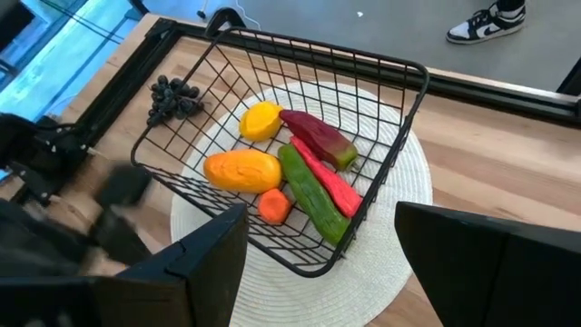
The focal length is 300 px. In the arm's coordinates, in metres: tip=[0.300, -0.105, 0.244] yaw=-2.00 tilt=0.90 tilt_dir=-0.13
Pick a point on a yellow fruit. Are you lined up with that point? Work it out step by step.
Yellow fruit: pixel (260, 123)
Going straight down, the gripper lands at: (389, 284)
Offset right in the picture ≈ -0.146 m
Offset up in the picture ≈ 0.217 m
Picture right, in the arm's axes = (cos(yaw), sin(yaw)) = (cos(-2.00), sin(-2.00)) = (-0.416, -0.909)
Picture up, in the arm's axes = (-sin(yaw), cos(yaw)) = (0.909, -0.416)
Move = offset right × picture right + offset up × picture up = -0.146 × (-0.416, -0.909) + 0.217 × (0.909, -0.416) = (0.258, 0.042) m
Target = tip + move = (0.300, -0.105) + (0.258, 0.042) = (0.558, -0.063) m
Distance to move = √(0.258² + 0.042²) = 0.261 m
Lined up (within 0.02 m)? 0.261 ≥ 0.02, so no
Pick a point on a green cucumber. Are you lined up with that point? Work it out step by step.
Green cucumber: pixel (310, 192)
Going straight down, the gripper lands at: (389, 284)
Offset right in the picture ≈ -0.075 m
Offset up in the picture ≈ 0.101 m
Picture right, in the arm's axes = (cos(yaw), sin(yaw)) = (cos(-2.00), sin(-2.00)) = (-0.416, -0.909)
Picture up, in the arm's axes = (-sin(yaw), cos(yaw)) = (0.909, -0.416)
Move = offset right × picture right + offset up × picture up = -0.075 × (-0.416, -0.909) + 0.101 × (0.909, -0.416) = (0.123, 0.026) m
Target = tip + move = (0.300, -0.105) + (0.123, 0.026) = (0.423, -0.079) m
Distance to move = √(0.123² + 0.026²) = 0.126 m
Lined up (within 0.02 m)? 0.126 ≥ 0.02, so no
